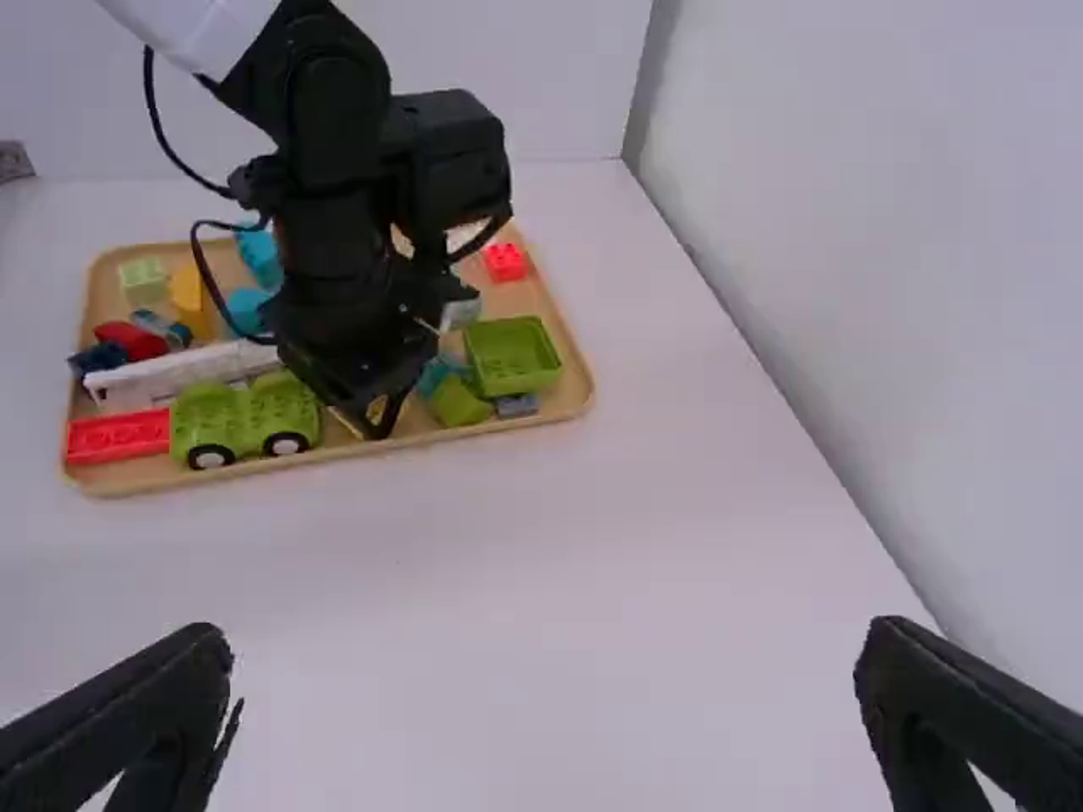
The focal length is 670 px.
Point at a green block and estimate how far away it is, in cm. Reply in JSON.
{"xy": [452, 401], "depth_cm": 48.8}
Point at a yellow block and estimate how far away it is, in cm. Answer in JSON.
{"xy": [190, 296], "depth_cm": 51.4}
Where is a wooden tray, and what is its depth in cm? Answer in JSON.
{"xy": [566, 401], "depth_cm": 53.3}
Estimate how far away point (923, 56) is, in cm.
43.4
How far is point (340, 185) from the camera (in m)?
0.31
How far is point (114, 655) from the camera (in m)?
0.37
